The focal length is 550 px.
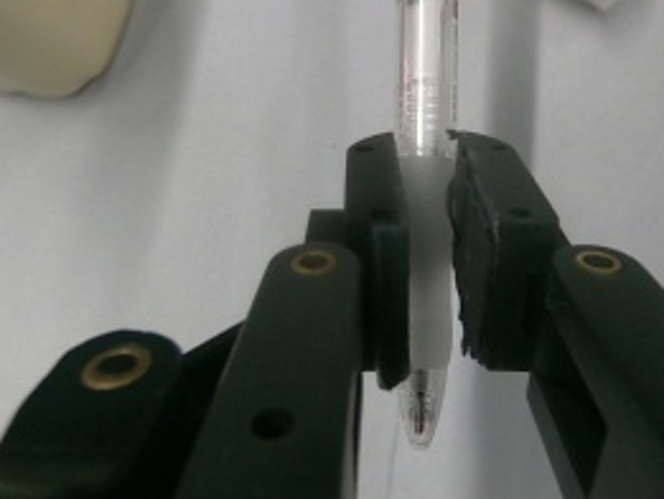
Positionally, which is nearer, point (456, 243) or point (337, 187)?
point (456, 243)

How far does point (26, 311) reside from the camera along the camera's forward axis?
7.83 inches

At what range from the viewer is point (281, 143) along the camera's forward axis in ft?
0.605

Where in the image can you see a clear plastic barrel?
(421, 70)

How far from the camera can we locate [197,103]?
197mm

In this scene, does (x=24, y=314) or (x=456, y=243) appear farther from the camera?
(x=24, y=314)

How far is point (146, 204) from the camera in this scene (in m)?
0.194

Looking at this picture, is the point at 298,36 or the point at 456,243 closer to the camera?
the point at 456,243

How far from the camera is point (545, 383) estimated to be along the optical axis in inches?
3.24

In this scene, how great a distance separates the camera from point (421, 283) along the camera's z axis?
0.099m

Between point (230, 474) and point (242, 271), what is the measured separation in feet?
0.426

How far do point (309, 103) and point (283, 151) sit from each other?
0.060 ft

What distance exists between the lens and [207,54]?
20.0 centimetres

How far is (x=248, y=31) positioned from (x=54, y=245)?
0.101 meters

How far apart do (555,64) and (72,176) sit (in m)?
0.169

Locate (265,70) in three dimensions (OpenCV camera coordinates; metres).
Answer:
(-0.022, -0.062, 0.192)

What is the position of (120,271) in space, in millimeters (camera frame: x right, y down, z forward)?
(-70, 7, 192)

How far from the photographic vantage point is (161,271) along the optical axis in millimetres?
188
